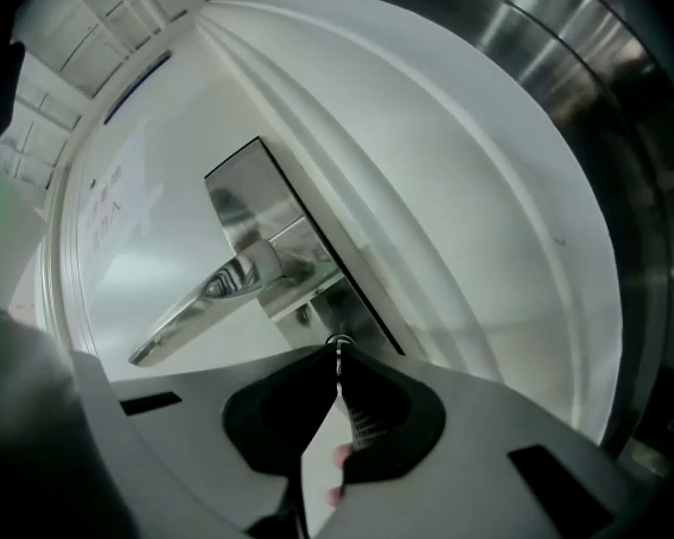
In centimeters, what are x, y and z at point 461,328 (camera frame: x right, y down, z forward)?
(7.9, 3.9, 9.8)

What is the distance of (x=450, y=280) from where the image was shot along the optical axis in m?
0.097

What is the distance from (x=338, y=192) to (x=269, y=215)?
6.0 centimetres

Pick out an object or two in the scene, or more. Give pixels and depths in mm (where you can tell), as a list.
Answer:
- lock (323,309): 125 mm
- small key (339,341)
- steel lever handle (215,292): 70 mm
- white door (171,132)

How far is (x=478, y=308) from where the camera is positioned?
94mm

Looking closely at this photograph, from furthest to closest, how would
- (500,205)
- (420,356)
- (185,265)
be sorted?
(185,265) → (420,356) → (500,205)

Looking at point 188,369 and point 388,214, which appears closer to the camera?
point 388,214

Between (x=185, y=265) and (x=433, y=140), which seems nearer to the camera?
(x=433, y=140)

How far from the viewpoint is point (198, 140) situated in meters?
0.142

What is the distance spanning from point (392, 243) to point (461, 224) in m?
0.043

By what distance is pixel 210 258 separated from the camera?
14.2cm

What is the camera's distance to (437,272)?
3.86 inches

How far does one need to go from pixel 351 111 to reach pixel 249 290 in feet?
0.419

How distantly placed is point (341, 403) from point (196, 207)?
0.226 m

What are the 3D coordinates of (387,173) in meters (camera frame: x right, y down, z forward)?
(0.031, -0.058, 0.097)

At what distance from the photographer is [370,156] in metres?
0.098

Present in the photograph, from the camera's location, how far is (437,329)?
0.334ft

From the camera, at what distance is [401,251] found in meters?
0.101
